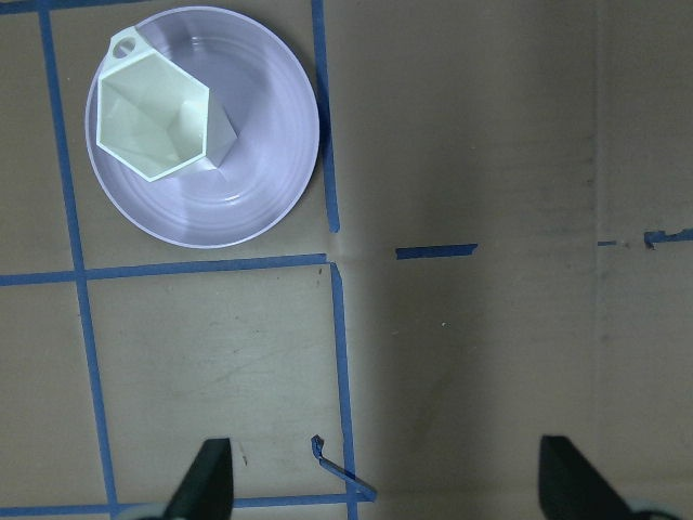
Q: Do you have the cup in sight?
A: Yes
Q: From the camera, how far is pixel (86, 158), in mm?
A: 455 mm
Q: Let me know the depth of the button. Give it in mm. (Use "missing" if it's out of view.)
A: missing
Q: how far away is the plate at (238, 195) from the camera in this shot
Give it in mm. (Use "missing" if it's out of view.)
A: 451 mm
Q: Pixel (290, 334) — depth, in mm?
A: 473 mm
